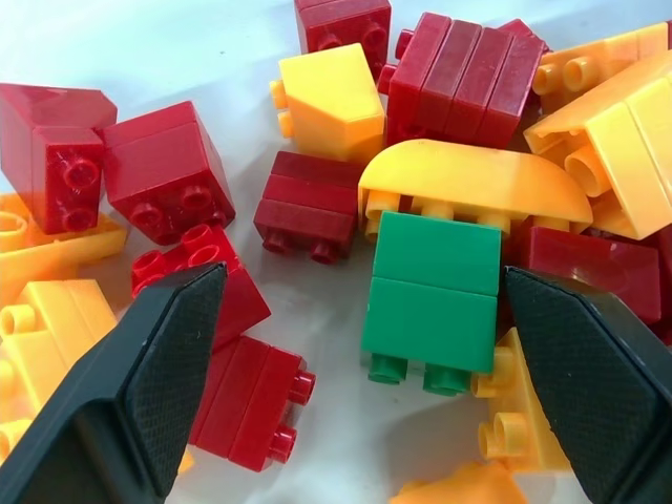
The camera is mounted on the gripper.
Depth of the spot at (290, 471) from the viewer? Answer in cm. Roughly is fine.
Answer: The depth is 11 centimeters.
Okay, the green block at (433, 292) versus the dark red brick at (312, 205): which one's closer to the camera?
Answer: Going with the green block.
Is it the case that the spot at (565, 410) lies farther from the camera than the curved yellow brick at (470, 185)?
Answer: No.
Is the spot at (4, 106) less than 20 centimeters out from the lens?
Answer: Yes.
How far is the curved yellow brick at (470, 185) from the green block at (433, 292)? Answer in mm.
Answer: About 30 millimeters.
